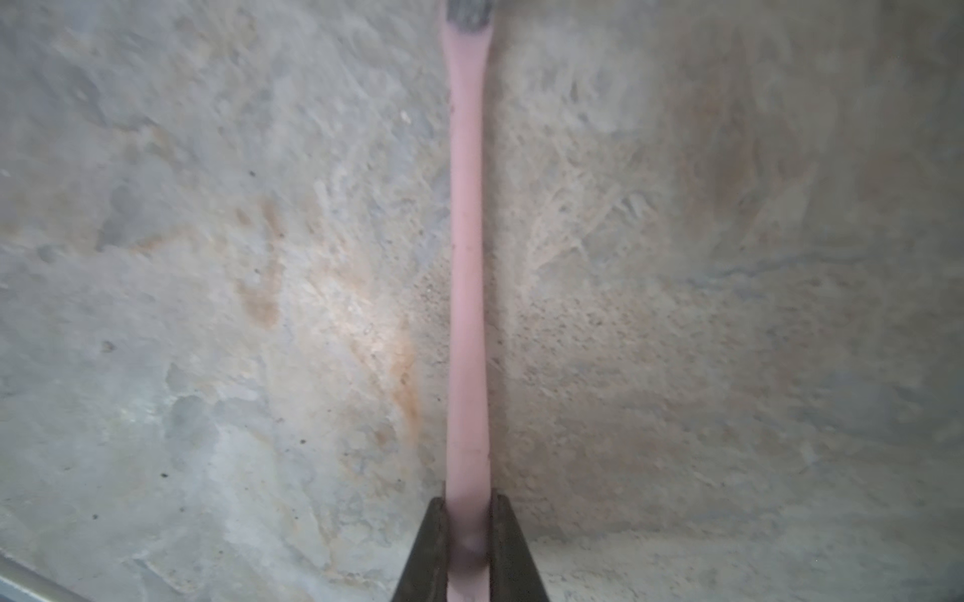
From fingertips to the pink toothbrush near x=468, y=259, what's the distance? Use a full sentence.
The gap from the gripper tips to the pink toothbrush near x=468, y=259 is around 66 mm.

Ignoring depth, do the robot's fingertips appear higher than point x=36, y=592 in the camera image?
Yes.

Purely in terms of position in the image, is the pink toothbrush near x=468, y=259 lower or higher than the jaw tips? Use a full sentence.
The pink toothbrush near x=468, y=259 is higher in the image.

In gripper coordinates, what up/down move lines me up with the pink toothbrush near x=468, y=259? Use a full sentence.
The up/down move of the end effector in its own frame that lines it up with the pink toothbrush near x=468, y=259 is 64 mm up.

